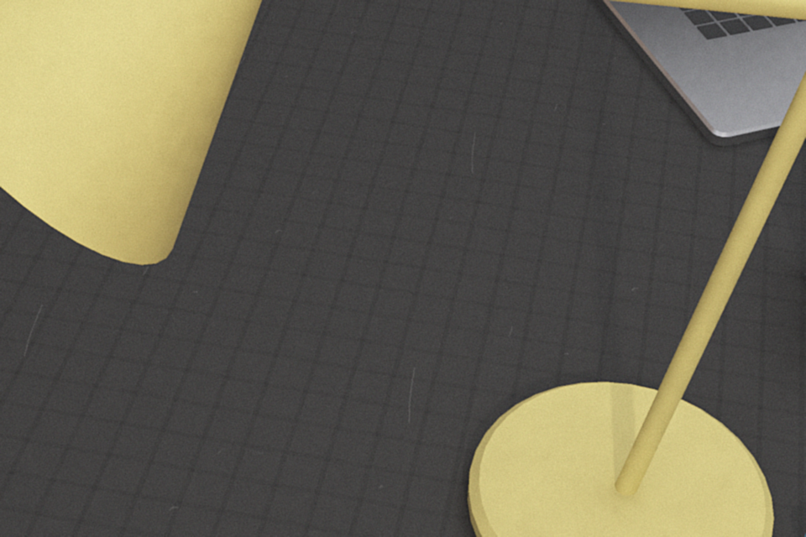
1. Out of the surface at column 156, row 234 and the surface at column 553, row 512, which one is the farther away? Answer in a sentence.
Of the surface at column 156, row 234 and the surface at column 553, row 512, the camera is farther from the surface at column 553, row 512.
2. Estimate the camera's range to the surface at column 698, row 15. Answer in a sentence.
The distance from the camera to the surface at column 698, row 15 comes out to 1.151 m.
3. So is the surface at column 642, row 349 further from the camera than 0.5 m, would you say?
Yes.
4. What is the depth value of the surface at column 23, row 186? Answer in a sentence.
Relative to the camera, the surface at column 23, row 186 sits at a depth of 0.486 m.
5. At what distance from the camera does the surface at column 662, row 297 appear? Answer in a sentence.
From the viewpoint of this photo, the surface at column 662, row 297 is 0.951 m away.
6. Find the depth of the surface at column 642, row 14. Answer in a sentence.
The surface at column 642, row 14 has a depth from the camera of 1.151 m.
